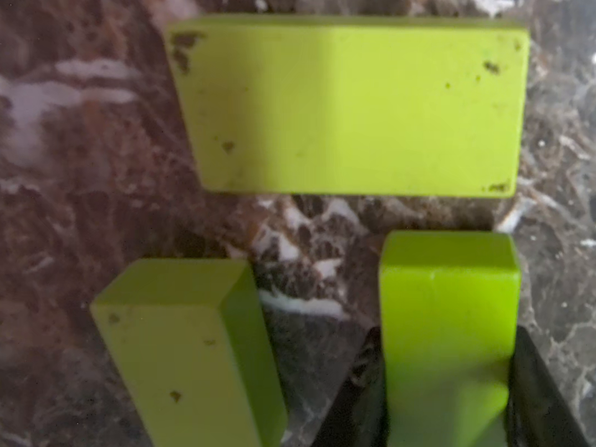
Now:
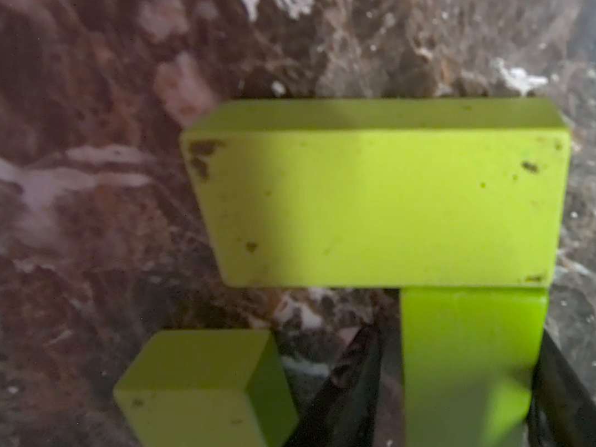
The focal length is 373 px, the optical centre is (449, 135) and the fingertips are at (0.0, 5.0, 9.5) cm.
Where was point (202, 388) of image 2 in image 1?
[178, 304]
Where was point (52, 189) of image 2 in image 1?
[40, 104]
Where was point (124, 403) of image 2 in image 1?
[100, 318]
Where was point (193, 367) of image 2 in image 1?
[170, 287]
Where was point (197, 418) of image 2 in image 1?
[172, 338]
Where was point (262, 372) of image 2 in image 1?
[237, 295]
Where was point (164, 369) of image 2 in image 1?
[142, 288]
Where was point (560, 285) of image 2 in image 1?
[529, 218]
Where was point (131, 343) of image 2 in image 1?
[110, 272]
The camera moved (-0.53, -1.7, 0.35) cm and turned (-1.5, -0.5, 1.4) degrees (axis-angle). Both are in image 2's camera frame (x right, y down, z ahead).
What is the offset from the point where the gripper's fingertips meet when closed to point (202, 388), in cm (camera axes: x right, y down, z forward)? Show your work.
In image 1: (178, 304)
Lens distortion: small
Without the rotation = (178, 304) rotated by (1.5, 0.5, -1.4) degrees = (190, 298)
Parallax in y = 298 - 388 = -90 px
Pixels from centre = 298 - 135 = 163 px
Depth = (focal length * move down - pixels from centre * move ahead) / parallax = (373 * (-1.7) - 163 * 0.35) / (-90) = (-634.1 - 57.05) / (-90) = -691.15 / (-90) = 7.7 cm
Right of the camera: about -5.1 cm
Down from the camera: about 4.9 cm
From the fingertips = (right, down, depth) - fingertips = (-5.1, 4.9, 7.7) - (0.0, 5.0, 9.5) = (-5.1, -0.1, -1.8) cm
Is that point where the fingertips would close? no
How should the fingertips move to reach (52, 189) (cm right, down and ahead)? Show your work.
In image 1: (40, 104)
Lens distortion: small
Without the rotation = (40, 104) rotated by (1.5, 0.5, -1.4) degrees = (45, 104)
Parallax in y = 104 - 189 = -85 px
Pixels from centre = 104 - 135 = -31 px
Depth = (focal length * move down - pixels from centre * move ahead) / parallax = (373 * (-1.7) - (-31) * 0.35) / (-85) = (-634.1 - (-10.85)) / (-85) = -623.25 / (-85) = 7.3 cm
Right of the camera = (x - centre x) * depth / focal length = (52 - 449) * 7.3 / 373 = -7.8 cm
Down from the camera = (y - centre y) * depth / focal length = (189 - 135) * 7.3 / 373 = 1.1 cm
From the fingertips = (right, down, depth) - fingertips = (-7.8, 1.1, 7.3) - (0.0, 5.0, 9.5) = (-7.8, -3.9, -2.2) cm
Is that point where the fingertips would close? no
